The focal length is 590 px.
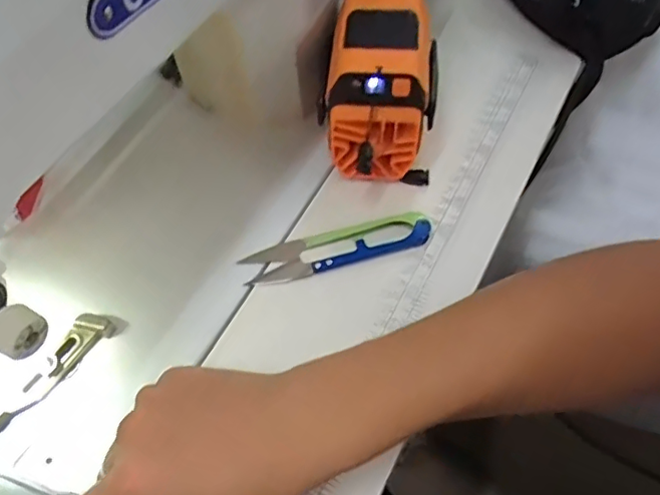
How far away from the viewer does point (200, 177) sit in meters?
0.417

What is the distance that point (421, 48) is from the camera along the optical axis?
1.174 ft

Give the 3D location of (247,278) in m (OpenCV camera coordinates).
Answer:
(-0.052, 0.019, 0.369)

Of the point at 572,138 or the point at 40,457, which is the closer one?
the point at 40,457

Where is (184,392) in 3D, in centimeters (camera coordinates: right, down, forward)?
(-6.5, 6.5, 25.8)

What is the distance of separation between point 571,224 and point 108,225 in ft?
1.164

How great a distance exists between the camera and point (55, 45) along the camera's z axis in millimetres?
224

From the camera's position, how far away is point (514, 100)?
447 mm

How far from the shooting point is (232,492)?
238 millimetres

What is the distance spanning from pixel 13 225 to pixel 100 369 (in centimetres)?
11.6

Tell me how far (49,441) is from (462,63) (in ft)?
1.220

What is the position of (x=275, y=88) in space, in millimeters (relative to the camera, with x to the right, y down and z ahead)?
(-37, -107, 398)

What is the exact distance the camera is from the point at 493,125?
0.432 m

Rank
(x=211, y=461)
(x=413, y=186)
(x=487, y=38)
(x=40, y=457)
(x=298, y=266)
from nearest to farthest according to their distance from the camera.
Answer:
(x=211, y=461) < (x=40, y=457) < (x=298, y=266) < (x=413, y=186) < (x=487, y=38)

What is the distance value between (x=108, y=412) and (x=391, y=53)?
25.6 cm

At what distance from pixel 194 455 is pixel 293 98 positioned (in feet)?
0.844

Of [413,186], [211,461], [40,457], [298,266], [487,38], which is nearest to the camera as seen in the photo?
[211,461]

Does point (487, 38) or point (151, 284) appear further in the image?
point (487, 38)

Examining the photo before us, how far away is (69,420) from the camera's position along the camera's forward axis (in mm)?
319

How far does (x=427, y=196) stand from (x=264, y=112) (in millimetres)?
128

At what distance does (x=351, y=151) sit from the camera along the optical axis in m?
0.389

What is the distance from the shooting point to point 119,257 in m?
0.380

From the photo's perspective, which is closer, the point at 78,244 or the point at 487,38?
the point at 78,244
